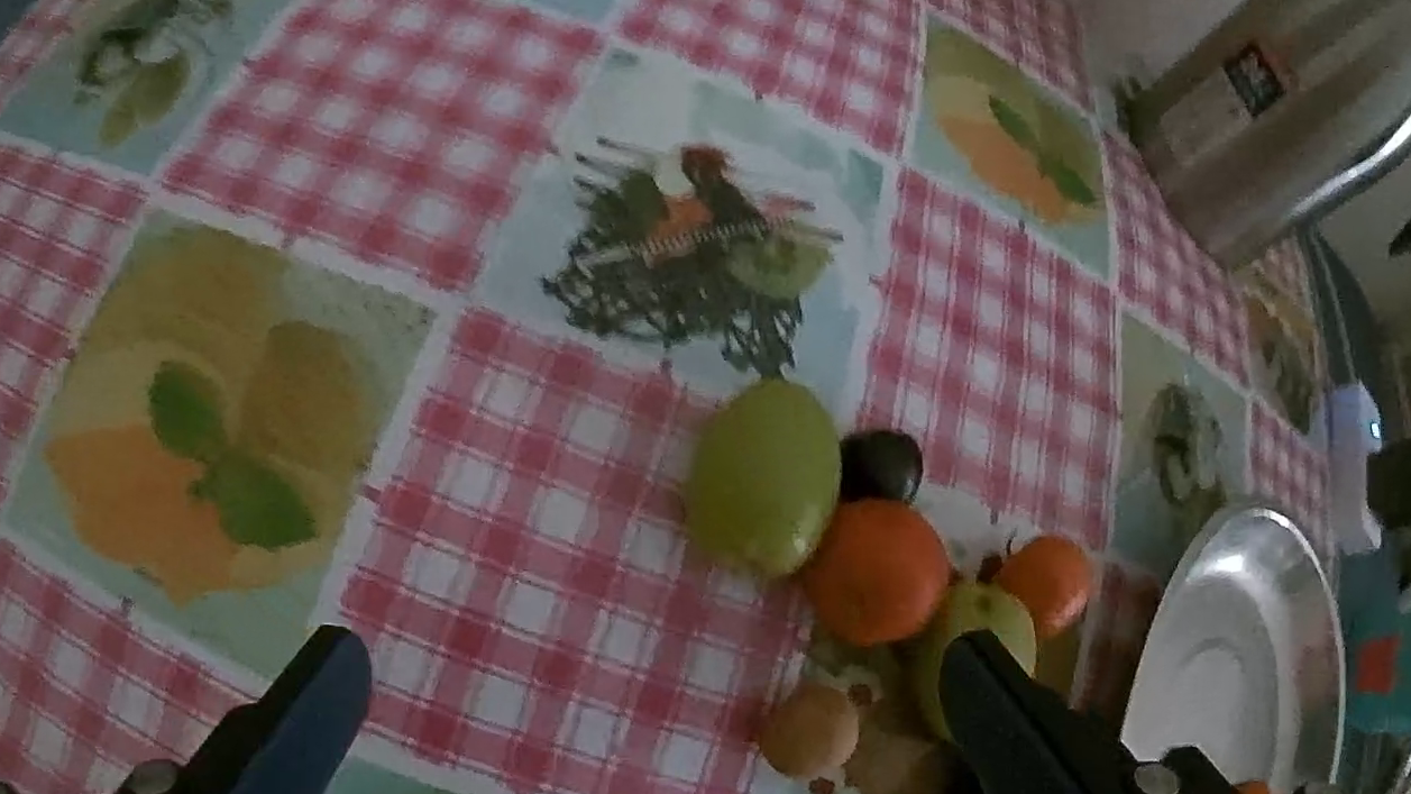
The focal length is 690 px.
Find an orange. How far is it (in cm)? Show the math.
Position in the image: (878, 573)
Edges: (840, 638), (914, 509)
Apparent size = √((914 - 840)² + (638 - 509)²) = 149 px
Physical size ≈ 3.9 cm
Depth = focal length · physical size / apparent size = 690 · 3.9 / 149 = 18.1 cm
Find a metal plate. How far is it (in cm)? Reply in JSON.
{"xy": [1202, 669], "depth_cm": 22.2}
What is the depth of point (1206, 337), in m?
0.27
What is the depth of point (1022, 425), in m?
0.23
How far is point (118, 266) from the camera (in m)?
0.17
